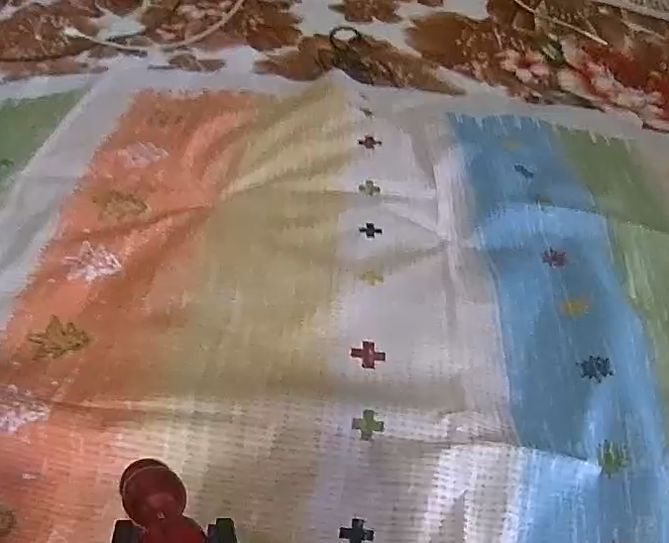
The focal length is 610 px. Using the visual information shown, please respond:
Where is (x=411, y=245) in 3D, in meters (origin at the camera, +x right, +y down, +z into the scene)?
(0.054, -0.019, 0.426)

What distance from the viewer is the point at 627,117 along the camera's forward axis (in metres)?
0.649

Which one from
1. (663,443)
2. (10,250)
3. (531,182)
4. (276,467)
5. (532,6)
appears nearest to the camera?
(276,467)

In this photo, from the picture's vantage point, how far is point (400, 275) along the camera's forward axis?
39.9 cm

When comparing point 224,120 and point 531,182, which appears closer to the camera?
point 531,182

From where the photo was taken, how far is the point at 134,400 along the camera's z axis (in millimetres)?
306

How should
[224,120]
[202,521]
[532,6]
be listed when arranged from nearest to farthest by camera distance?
[202,521] < [224,120] < [532,6]

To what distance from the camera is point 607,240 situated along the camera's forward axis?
0.457 m

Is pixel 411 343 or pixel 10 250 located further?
pixel 10 250

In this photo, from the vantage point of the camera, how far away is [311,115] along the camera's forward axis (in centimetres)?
54.4

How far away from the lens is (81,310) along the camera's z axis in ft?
1.195

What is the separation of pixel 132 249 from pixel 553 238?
1.024 ft

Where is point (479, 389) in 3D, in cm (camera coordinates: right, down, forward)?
(8.3, 6.3, 33.4)

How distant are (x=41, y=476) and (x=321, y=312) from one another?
18.8cm

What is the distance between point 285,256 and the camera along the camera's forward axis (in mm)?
409

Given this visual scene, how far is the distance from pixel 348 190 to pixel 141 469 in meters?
0.374

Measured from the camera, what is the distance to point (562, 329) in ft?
1.232

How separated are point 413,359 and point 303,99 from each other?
1.076 ft

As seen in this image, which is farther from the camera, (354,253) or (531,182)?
(531,182)

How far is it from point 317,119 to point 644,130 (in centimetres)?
38.9

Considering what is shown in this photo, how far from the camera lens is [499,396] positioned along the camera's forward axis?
13.05 inches

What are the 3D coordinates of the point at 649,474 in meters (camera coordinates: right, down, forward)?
(0.184, 0.100, 0.299)

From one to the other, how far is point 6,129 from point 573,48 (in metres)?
0.682
